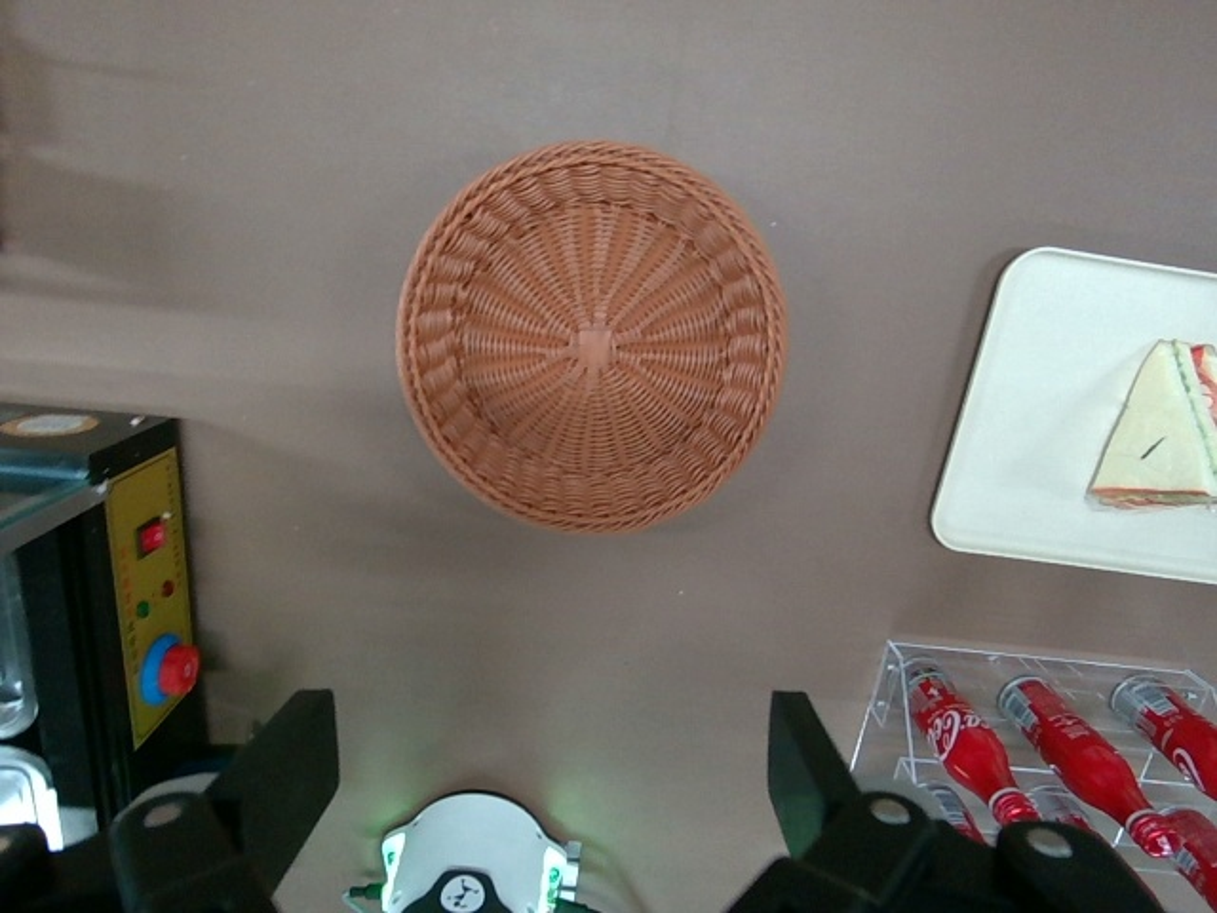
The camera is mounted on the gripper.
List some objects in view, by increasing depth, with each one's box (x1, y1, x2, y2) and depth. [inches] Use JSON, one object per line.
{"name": "black toaster oven", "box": [0, 403, 207, 848], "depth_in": 21.8}
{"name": "sandwich", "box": [1090, 340, 1217, 508], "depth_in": 23.2}
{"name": "red soda bottle", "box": [903, 658, 1038, 826], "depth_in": 23.2}
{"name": "round wicker basket", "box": [397, 143, 785, 533], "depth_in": 23.4}
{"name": "red soda bottle", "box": [998, 677, 1179, 858], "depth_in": 24.0}
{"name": "white rectangular plate", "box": [932, 247, 1217, 584], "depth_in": 24.0}
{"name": "red soda bottle", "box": [1029, 784, 1097, 833], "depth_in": 25.5}
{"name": "red soda bottle", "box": [1111, 675, 1217, 799], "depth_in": 26.4}
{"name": "clear plastic bin", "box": [852, 641, 1217, 903], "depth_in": 28.8}

